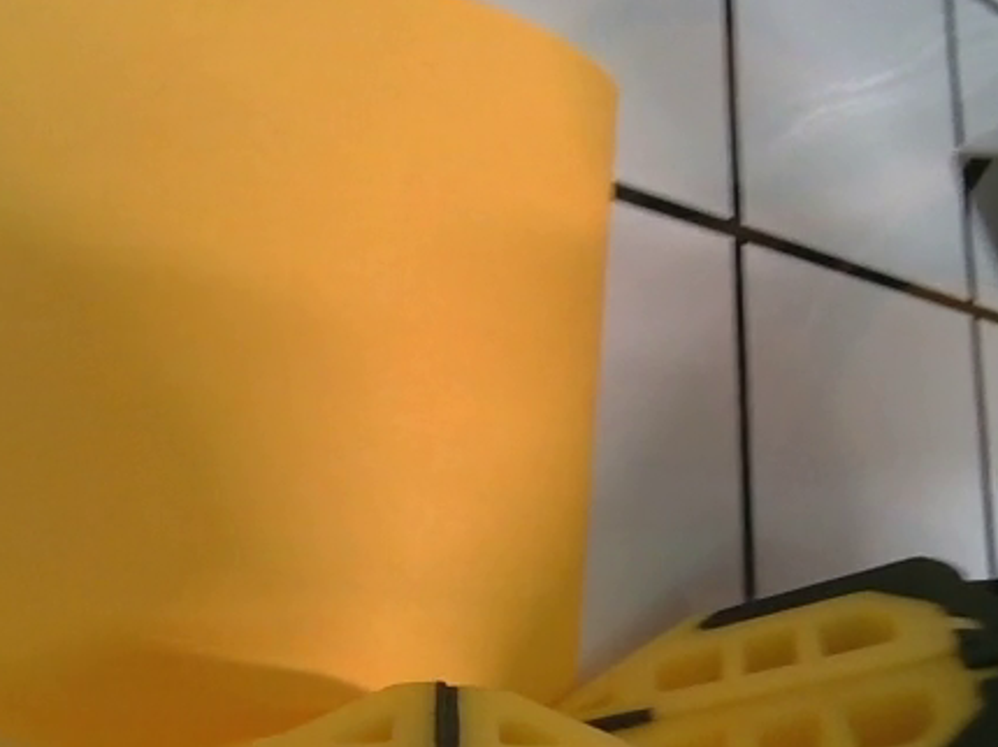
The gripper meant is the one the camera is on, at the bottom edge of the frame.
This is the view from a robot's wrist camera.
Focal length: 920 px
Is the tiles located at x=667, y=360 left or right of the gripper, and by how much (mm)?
41 mm right
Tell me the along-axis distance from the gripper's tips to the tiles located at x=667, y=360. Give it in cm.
8.8 cm
